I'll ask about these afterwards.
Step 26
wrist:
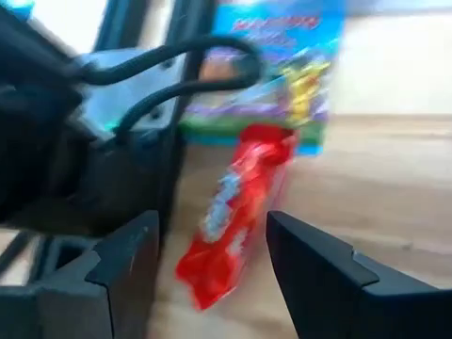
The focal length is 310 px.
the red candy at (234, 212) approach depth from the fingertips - 1 inch.
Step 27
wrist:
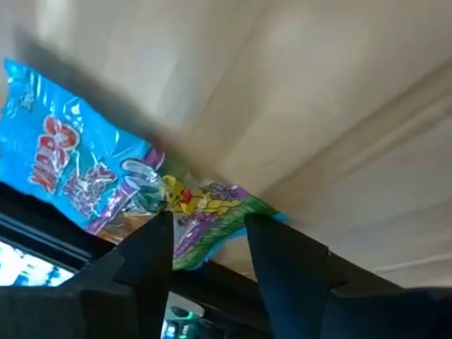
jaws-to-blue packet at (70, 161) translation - 2 inches to the left, then 1 inch up, then 0 inches forward.
